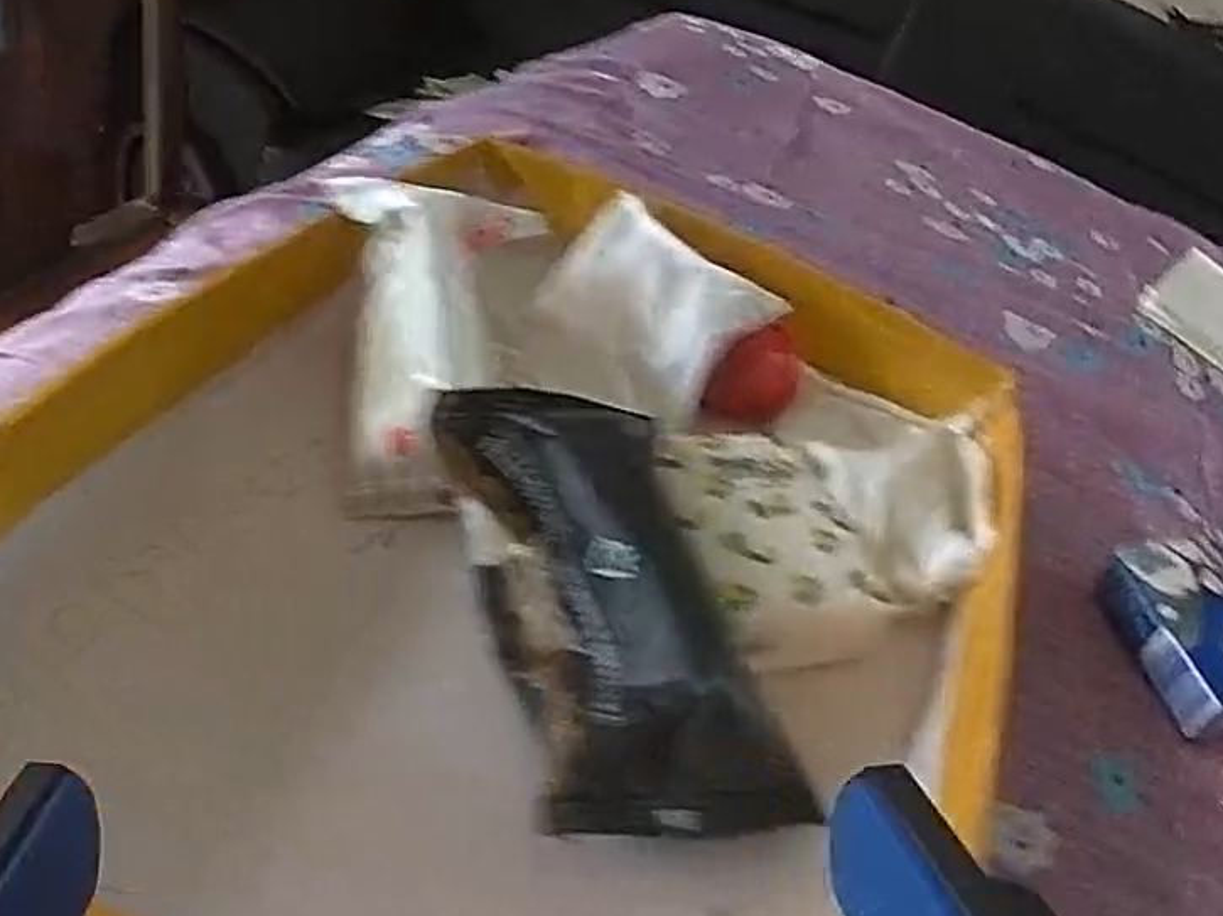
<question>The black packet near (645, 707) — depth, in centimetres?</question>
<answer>around 21.1 centimetres</answer>
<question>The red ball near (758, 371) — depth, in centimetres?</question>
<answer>around 33.7 centimetres</answer>
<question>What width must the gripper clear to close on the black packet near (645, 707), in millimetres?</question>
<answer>around 53 millimetres</answer>
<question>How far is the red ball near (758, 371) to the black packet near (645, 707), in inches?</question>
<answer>around 6.4 inches</answer>
